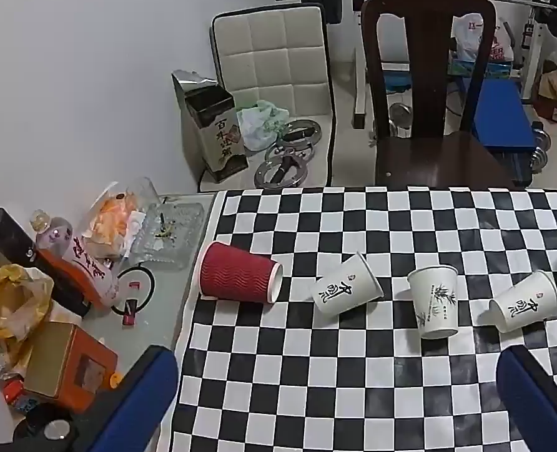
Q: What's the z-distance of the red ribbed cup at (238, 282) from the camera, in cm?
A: 54.5 centimeters
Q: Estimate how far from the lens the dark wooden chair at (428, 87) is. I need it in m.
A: 1.101 meters
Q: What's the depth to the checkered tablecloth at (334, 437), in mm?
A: 433 millimeters
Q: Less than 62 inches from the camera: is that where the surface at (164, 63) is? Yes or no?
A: Yes
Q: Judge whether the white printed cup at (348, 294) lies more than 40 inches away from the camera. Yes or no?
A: No
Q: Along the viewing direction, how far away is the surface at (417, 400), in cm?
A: 44.0 centimeters
